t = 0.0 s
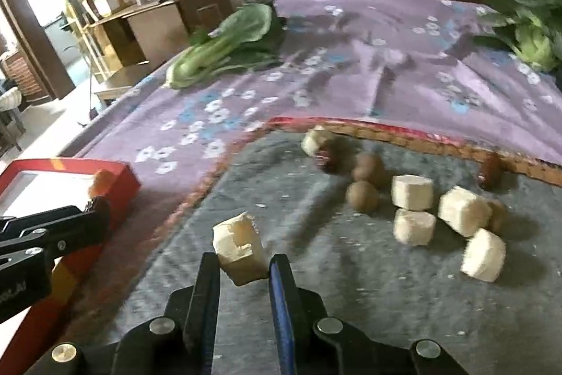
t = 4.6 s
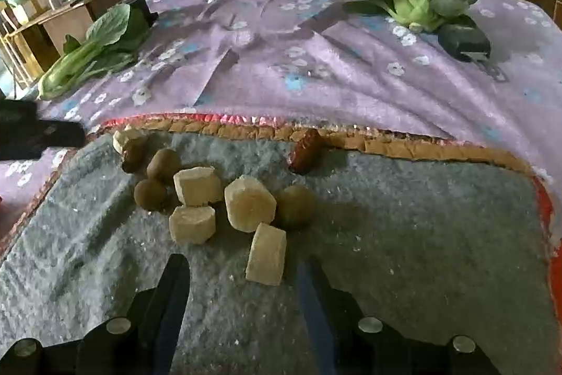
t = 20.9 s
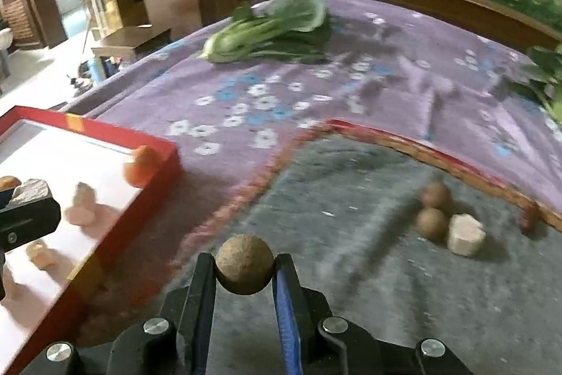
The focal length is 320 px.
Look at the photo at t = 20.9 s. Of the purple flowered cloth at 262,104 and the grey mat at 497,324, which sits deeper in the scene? the purple flowered cloth
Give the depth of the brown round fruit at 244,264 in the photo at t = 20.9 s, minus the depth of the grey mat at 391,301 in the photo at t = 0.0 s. -0.052 metres
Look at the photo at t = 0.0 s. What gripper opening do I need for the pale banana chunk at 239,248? about 0.017 metres
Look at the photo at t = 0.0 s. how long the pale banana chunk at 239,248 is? about 0.027 metres
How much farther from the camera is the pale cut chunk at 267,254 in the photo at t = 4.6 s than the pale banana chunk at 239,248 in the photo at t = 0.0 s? 0.032 metres
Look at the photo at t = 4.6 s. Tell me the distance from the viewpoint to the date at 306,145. about 0.203 metres
